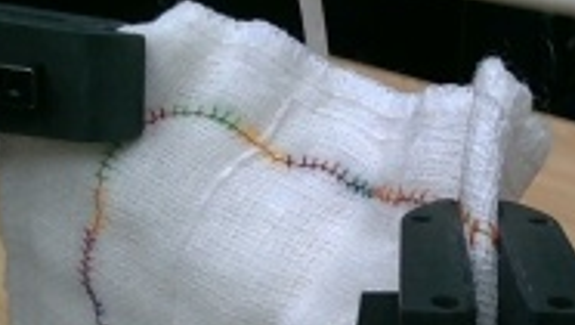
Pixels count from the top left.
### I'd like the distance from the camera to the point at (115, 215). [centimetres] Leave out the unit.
15.9

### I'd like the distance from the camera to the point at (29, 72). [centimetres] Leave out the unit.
14.5

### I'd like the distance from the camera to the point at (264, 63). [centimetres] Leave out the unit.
16.0

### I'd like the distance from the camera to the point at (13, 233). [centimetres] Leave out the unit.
17.3

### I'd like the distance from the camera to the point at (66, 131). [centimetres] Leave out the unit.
15.2

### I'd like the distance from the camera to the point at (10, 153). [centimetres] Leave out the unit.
17.1

